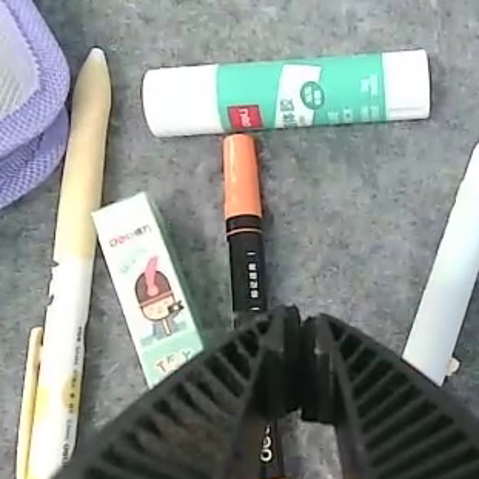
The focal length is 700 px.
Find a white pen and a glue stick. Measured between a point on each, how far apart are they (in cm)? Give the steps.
White pen: at (53, 384), depth ~ 18.2 cm
Glue stick: at (364, 88), depth ~ 19.6 cm
Difference across the image ~ 11.4 cm
Depth difference = 19.6 - 18.2 = 1.4 cm
Distance = sqrt(difference across the image**2 + depth difference**2) = sqrt(11.4**2 + 1.4**2) = 11.5 cm
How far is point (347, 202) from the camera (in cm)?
20.2
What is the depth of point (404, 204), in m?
0.200
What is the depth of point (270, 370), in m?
0.116
